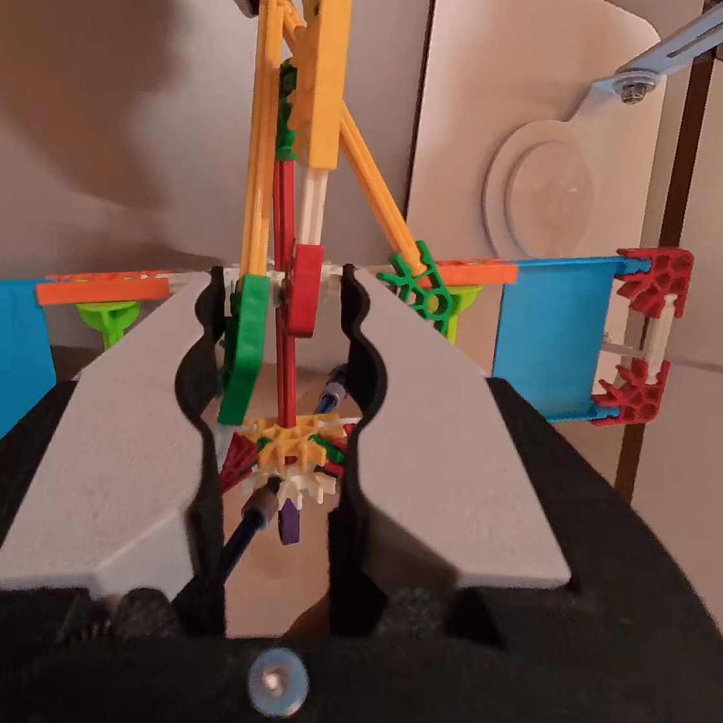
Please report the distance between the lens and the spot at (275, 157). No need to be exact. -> That's 12 cm.
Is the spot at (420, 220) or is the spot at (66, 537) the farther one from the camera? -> The spot at (420, 220) is farther.
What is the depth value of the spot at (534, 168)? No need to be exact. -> Close to 28 cm.
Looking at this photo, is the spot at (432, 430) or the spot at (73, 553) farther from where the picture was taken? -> the spot at (432, 430)
